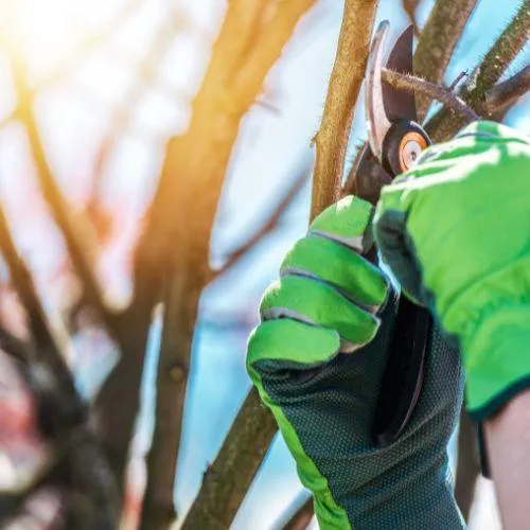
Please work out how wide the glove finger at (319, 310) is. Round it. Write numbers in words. two centimetres
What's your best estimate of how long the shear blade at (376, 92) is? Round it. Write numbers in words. six centimetres
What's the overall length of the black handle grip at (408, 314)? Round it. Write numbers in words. fifteen centimetres
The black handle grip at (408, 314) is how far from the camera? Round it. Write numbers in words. fifty-seven centimetres
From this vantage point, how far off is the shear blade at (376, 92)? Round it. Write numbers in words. fifty-four centimetres
